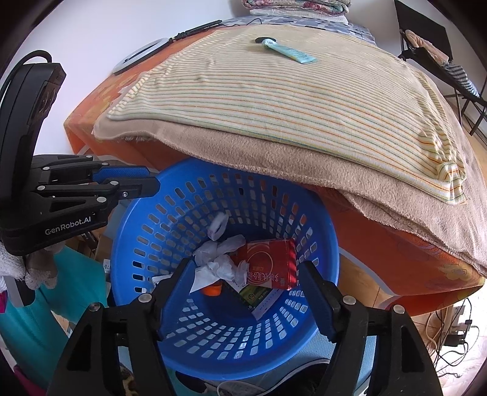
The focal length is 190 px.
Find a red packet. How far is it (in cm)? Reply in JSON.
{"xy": [270, 261], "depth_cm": 28.9}
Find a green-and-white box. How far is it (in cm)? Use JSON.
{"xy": [259, 297], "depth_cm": 32.3}
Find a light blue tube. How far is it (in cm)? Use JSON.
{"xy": [289, 53], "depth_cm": 20.5}
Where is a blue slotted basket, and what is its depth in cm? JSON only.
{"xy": [329, 231], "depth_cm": 16.4}
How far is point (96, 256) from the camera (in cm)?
36.4
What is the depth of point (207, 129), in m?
0.162
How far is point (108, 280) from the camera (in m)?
0.375
